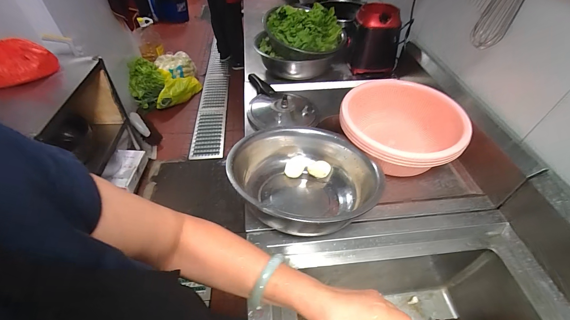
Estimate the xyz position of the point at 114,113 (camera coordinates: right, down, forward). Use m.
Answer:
(-0.895, -0.245, 1.397)

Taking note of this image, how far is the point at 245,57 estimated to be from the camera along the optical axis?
1.217 meters

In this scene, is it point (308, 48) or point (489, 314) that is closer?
point (489, 314)

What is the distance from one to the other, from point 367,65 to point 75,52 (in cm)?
147.3

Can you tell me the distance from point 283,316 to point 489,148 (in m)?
0.654

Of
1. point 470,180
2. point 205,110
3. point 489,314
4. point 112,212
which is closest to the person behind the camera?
point 112,212

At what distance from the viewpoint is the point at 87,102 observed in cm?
134.8

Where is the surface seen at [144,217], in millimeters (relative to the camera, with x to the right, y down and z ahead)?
(-167, 69, 317)

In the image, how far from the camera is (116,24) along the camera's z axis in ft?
6.520

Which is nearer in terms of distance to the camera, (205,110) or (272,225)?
(272,225)

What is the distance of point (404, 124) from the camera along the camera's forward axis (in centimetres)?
87.4

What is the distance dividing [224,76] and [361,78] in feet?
5.825

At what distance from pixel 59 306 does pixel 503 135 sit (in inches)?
34.66

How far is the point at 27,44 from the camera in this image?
1.067 meters

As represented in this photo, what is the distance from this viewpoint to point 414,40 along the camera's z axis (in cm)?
105.8

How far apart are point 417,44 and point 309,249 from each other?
3.047ft

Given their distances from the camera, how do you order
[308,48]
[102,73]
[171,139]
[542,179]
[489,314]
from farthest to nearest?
[171,139] > [102,73] > [308,48] > [489,314] > [542,179]

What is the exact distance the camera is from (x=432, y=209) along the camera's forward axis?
683mm

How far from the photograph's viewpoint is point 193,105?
7.470 feet

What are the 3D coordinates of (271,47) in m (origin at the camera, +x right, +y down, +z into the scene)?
(-0.055, -0.453, 1.067)

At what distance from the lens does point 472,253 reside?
2.116 ft

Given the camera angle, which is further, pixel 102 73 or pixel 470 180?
pixel 102 73

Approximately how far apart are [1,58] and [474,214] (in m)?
1.676
